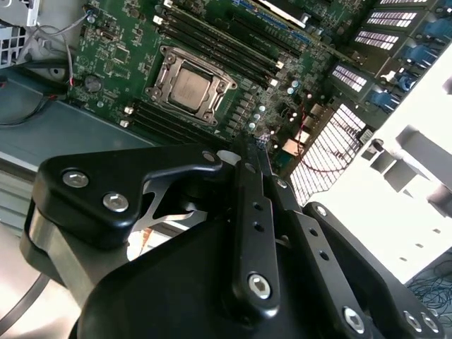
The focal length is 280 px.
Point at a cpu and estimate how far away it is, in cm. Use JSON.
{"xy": [190, 87], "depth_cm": 34.9}
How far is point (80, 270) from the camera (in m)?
0.066
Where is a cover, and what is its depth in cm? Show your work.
Location: (164, 70)
Opposite edges: (158, 71), (222, 100)
Size in the image = sqrt((222 - 158)^2 + (100 - 71)^2) = 70 px
True size: about 8.6 cm
Depth = focal length * true size / size in the image = 280 * 8.6 / 70 = 34.4 cm
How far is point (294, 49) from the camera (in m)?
0.327
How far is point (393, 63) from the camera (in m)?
0.231
